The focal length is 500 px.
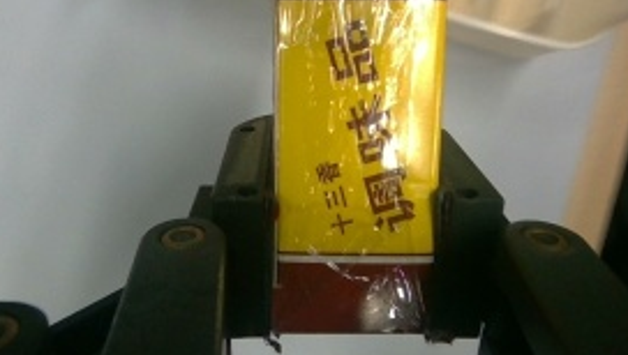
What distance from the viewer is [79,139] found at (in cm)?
27.1

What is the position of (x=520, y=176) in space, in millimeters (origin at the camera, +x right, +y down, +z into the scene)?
(114, -1, 283)

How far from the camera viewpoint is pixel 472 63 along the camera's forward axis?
0.281m

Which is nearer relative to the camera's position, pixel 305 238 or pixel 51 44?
pixel 305 238

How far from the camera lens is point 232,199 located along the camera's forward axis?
78mm

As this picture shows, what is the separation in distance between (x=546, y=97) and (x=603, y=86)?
0.034 metres

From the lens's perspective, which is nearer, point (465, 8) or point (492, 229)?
point (492, 229)

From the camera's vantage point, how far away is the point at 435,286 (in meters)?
0.083

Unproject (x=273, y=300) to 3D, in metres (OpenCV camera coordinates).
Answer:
(-0.007, 0.020, 0.084)

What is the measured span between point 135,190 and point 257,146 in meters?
0.198

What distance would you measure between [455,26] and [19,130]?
9.38 inches

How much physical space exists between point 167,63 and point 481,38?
166mm

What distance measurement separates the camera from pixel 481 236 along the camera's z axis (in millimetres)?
80

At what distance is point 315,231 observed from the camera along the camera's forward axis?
83 mm

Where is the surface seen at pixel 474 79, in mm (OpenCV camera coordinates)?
(89, -55, 281)

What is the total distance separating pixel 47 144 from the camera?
27.0 centimetres

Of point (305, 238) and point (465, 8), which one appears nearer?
point (305, 238)

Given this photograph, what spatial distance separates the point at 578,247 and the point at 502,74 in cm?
22.9

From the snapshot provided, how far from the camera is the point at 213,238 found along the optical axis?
0.073 metres

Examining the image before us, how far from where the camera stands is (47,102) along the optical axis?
0.886 feet
